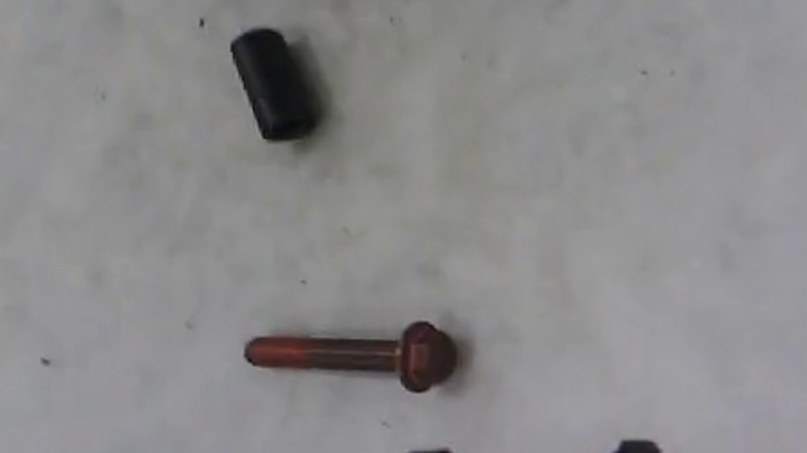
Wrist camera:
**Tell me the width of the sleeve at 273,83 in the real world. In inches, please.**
0.8 inches

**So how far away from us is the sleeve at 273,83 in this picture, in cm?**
26.6 centimetres

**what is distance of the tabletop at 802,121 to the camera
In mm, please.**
219 millimetres

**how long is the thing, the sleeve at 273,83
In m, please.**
0.034 metres

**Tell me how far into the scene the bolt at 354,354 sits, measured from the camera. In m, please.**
0.255 metres

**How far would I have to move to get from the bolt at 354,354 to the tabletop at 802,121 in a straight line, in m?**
0.137 metres

